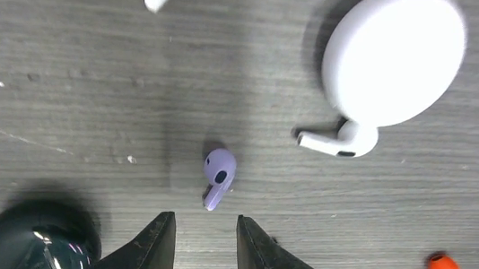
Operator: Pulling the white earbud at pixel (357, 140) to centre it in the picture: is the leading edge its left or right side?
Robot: left
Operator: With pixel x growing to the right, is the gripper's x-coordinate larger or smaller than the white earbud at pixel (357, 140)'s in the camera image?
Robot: smaller
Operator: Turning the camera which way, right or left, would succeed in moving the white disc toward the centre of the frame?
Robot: right
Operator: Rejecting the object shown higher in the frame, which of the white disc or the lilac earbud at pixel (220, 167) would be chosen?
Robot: the lilac earbud
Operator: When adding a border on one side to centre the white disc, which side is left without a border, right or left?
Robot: left
